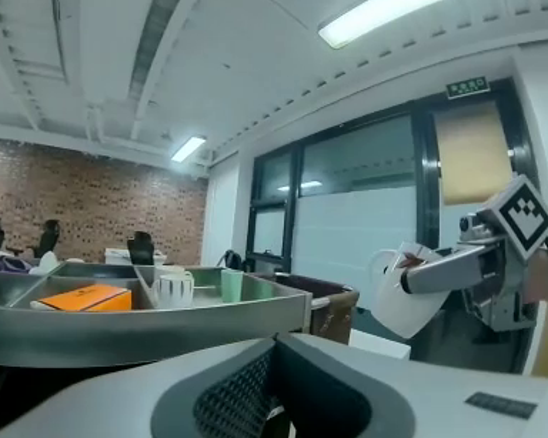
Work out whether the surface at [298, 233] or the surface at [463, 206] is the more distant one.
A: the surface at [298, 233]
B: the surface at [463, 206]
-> A: the surface at [298, 233]
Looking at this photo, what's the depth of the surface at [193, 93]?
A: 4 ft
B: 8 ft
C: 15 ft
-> B: 8 ft
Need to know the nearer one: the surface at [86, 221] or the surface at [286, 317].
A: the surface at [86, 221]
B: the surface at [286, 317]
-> B: the surface at [286, 317]
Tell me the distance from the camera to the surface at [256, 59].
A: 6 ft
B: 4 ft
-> A: 6 ft
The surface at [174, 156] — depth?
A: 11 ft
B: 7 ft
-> A: 11 ft
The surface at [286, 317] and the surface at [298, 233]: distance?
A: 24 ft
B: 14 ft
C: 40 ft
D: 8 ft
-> D: 8 ft
